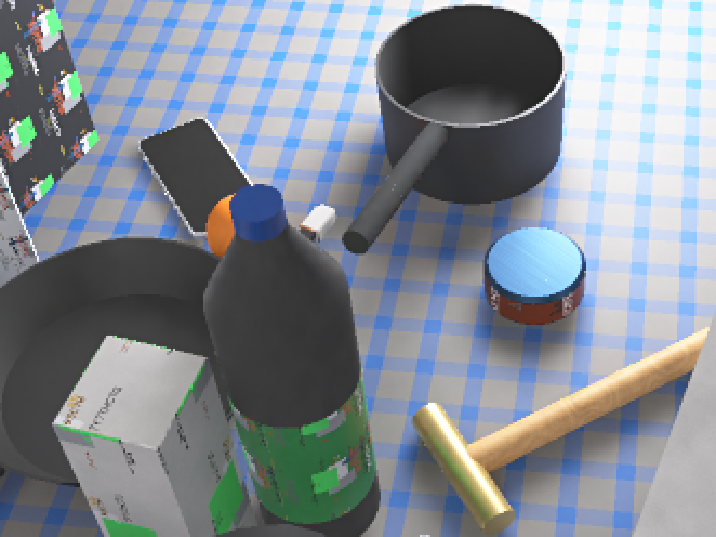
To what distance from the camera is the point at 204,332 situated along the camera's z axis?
1085 millimetres

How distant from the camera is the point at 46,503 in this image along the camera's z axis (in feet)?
3.261

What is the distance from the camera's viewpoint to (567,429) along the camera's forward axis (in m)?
0.972

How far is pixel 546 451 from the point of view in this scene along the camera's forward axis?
97.7 centimetres

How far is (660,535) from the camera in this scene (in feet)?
2.016

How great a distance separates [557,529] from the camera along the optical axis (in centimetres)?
93.2

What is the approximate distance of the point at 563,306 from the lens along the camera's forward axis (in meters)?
1.046

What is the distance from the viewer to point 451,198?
1.160m
